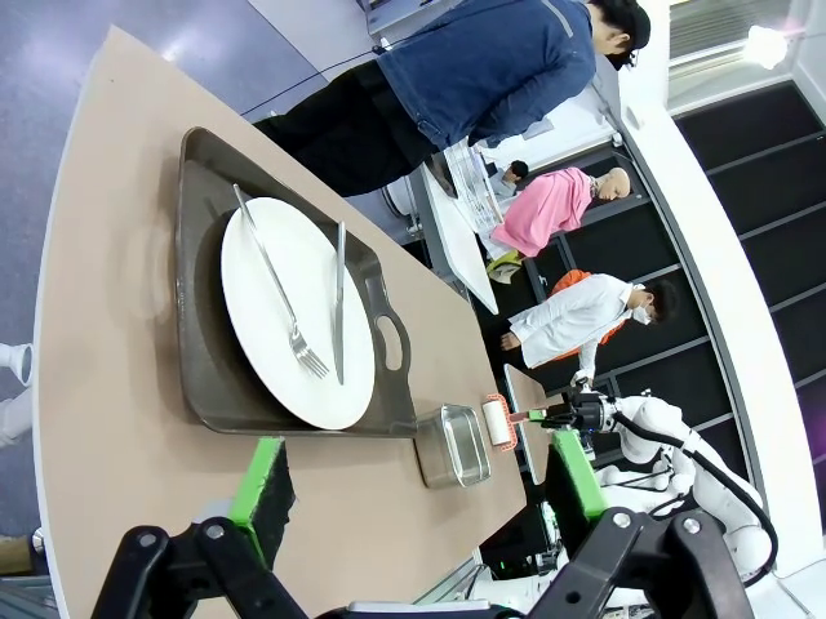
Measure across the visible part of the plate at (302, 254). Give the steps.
Real size: about 24.9 cm
Edge pixels: (249, 201), (346, 427)
Size in the image = sqrt((346 - 249)^2 + (427 - 201)^2) = 246 px
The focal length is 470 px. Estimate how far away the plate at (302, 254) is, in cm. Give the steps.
Distance = focal length * real size / size in the image = 470 * 24.9 / 246 = 47.6 cm
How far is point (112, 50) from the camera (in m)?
0.33
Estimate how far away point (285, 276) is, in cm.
47.5
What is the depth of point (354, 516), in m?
0.46
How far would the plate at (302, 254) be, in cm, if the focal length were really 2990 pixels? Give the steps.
Distance = focal length * real size / size in the image = 2990 * 24.9 / 246 = 302.6 cm
